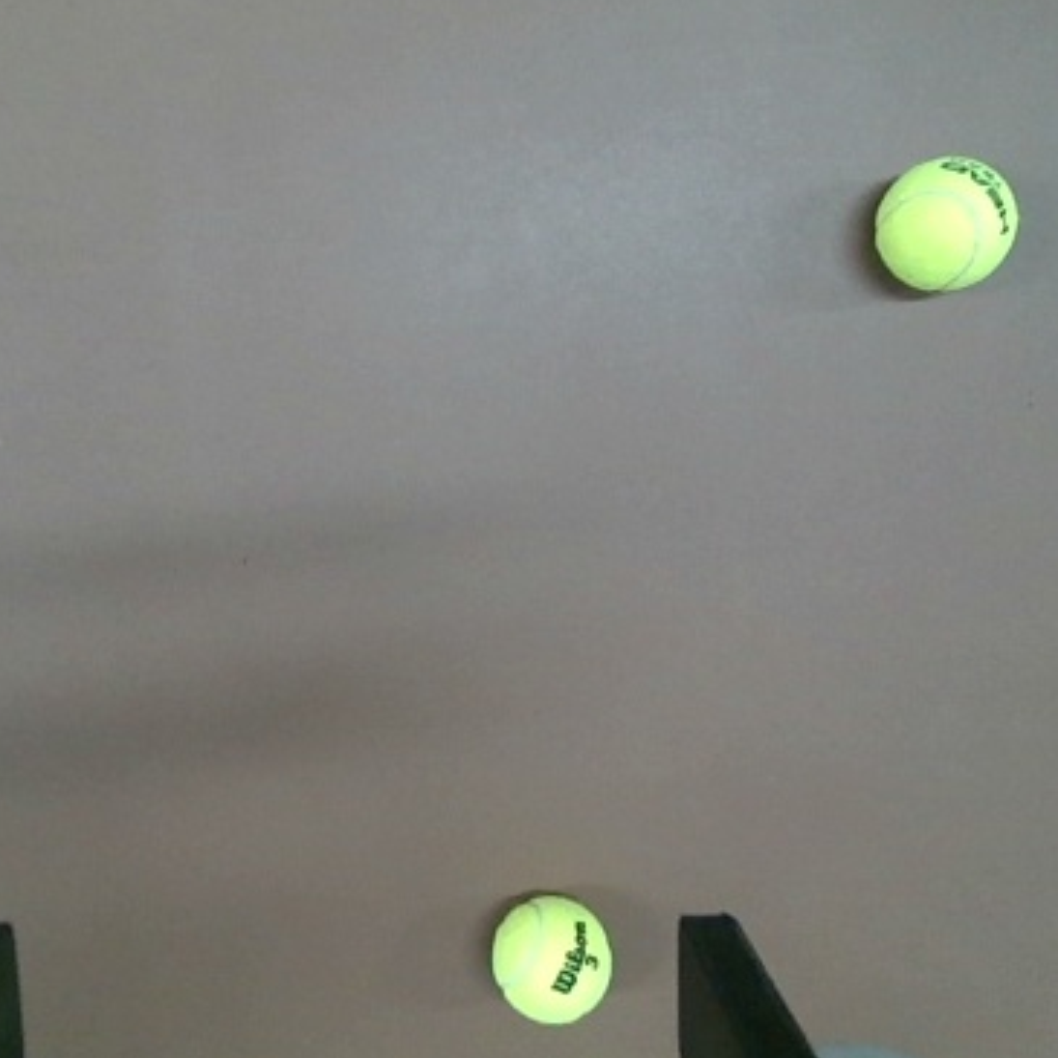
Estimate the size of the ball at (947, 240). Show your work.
Physical span ≈ 6.5 cm
Edges: (947, 157), (947, 291)
Span in pixels = 291 - 157 = 134 px
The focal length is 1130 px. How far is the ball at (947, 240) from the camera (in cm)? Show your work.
Distance from the camera = focal length × physical span / span in pixels = 1130 × 6.5 / 134 = 54.8 cm
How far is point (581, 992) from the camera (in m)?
0.621
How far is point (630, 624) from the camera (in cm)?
64.3
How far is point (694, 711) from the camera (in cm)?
65.0
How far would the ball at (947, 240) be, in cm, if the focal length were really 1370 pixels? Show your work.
Distance from the camera = focal length × physical span / span in pixels = 1370 × 6.5 / 134 = 66.5 cm
